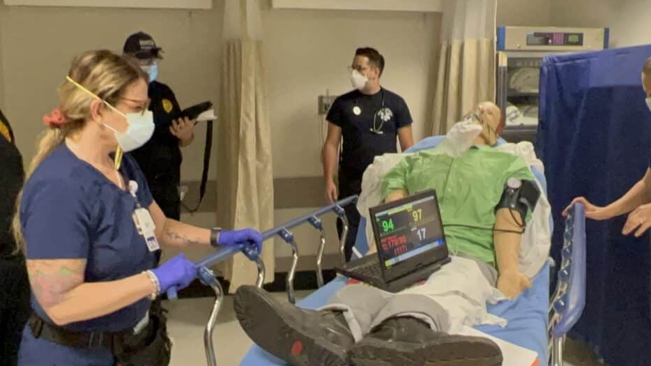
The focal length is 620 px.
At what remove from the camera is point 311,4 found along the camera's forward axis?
386 cm

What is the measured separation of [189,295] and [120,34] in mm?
1705

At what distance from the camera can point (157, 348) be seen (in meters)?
1.61

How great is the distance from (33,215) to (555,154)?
2545 millimetres

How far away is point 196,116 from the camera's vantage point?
10.8ft

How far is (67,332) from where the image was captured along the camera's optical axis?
1.44m

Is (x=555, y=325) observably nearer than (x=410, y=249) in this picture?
Yes

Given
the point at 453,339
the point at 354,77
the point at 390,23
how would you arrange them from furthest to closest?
the point at 390,23, the point at 354,77, the point at 453,339

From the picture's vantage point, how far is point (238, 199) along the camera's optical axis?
11.6 ft

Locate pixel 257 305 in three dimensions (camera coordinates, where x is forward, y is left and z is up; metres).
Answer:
(1.59, 0.17, -0.31)

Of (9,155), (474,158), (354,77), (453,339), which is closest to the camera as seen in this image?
(453,339)

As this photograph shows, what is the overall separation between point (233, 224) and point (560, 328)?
7.88 ft

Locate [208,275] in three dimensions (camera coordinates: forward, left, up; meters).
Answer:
(1.60, 0.30, -0.24)

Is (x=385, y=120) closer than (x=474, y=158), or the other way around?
(x=474, y=158)

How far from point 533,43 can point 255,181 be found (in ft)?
6.42

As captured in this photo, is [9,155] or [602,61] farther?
[602,61]

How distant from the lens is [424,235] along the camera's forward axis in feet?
7.07

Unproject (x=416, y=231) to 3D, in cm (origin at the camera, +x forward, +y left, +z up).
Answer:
(213, -31, -16)

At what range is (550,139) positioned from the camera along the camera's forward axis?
3.14 m

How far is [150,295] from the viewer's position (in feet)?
4.59

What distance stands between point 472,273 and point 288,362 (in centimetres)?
80

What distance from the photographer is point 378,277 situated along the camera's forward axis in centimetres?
207

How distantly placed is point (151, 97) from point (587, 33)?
8.71ft
